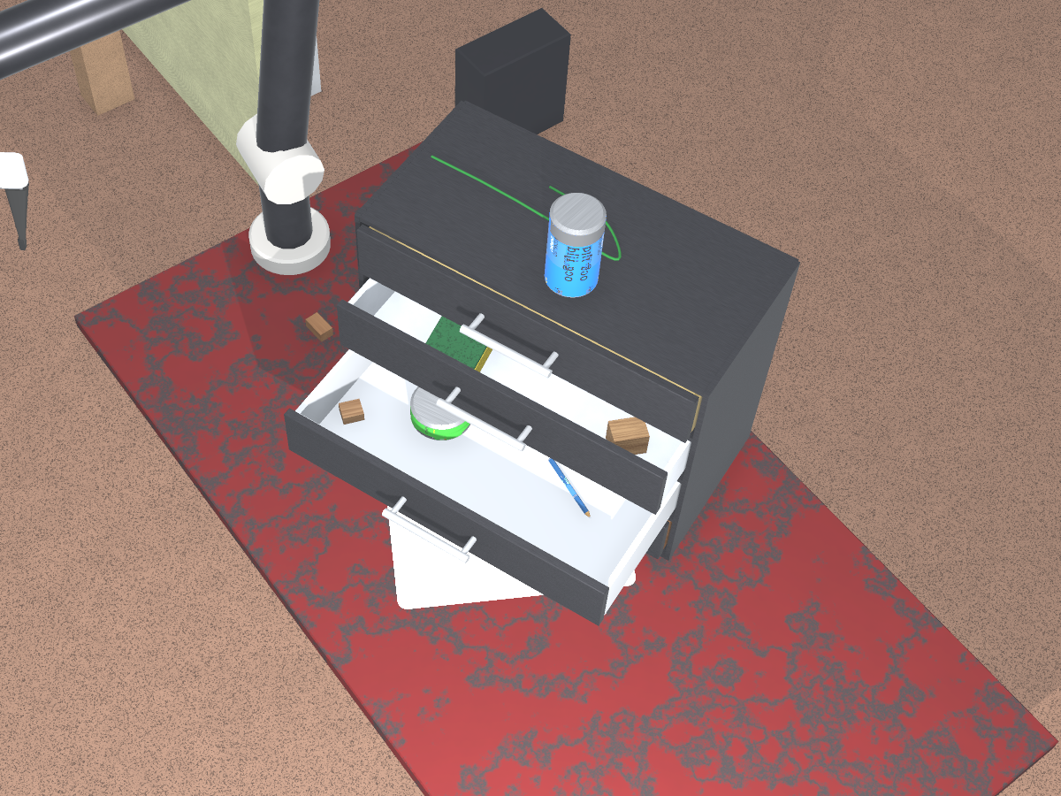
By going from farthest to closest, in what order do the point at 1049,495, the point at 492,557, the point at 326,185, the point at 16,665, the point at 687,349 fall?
the point at 326,185 → the point at 1049,495 → the point at 16,665 → the point at 492,557 → the point at 687,349

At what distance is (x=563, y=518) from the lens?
202.0cm

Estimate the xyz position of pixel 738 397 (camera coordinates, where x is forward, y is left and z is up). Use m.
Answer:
(1.988, -0.269, 0.001)

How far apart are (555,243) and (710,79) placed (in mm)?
2361

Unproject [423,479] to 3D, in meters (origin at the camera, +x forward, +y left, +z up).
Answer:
(2.045, 0.141, -0.109)

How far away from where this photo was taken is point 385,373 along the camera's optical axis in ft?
7.026

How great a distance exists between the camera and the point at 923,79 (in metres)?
4.065

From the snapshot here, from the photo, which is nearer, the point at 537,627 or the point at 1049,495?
the point at 537,627

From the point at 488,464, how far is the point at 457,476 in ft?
0.148

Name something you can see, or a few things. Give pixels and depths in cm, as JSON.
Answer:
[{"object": "can", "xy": [575, 244], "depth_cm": 178.5}]

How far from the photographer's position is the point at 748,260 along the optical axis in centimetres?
191.7

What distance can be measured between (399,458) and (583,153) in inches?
76.44

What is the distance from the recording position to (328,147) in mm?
3820

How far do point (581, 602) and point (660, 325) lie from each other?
1.178 ft

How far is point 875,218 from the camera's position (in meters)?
3.771

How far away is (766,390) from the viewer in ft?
11.331

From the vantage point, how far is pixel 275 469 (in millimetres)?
2170

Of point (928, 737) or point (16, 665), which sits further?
point (16, 665)
